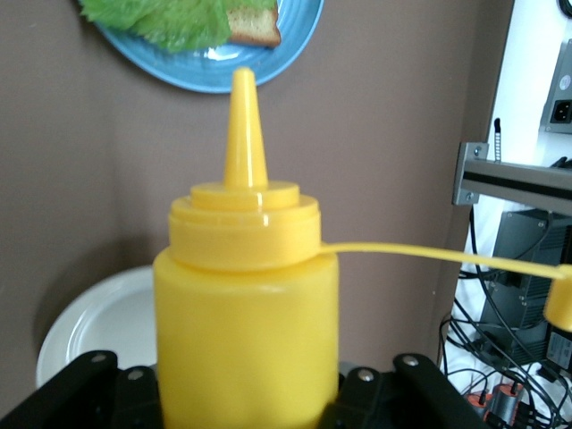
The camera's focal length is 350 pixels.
Question: Could you work out the distance between the plate located at (214, 77) and the bottle located at (247, 304)?
Answer: 25.9 cm.

Question: depth of the bottle located at (247, 304)
Answer: 8.0 cm.

Question: Quick one: the spot at (351, 282) or the plate located at (214, 77), which is farther out from the camera?
Answer: The spot at (351, 282).

Question: For the log: distance between the spot at (351, 282) and the spot at (177, 74)?
Answer: 30.1 cm.

Question: Can you tell how far the spot at (146, 22) is from the camera?
Answer: 25.1 cm.

Question: depth from camera for the spot at (193, 272)
Answer: 8.5 cm.

Question: Tell me the distance between the spot at (193, 272) and the spot at (61, 349).
Answer: 29.8 cm.

Question: Kindly provide the distance between the spot at (146, 22) and the spot at (462, 275).
Answer: 49.8 cm.

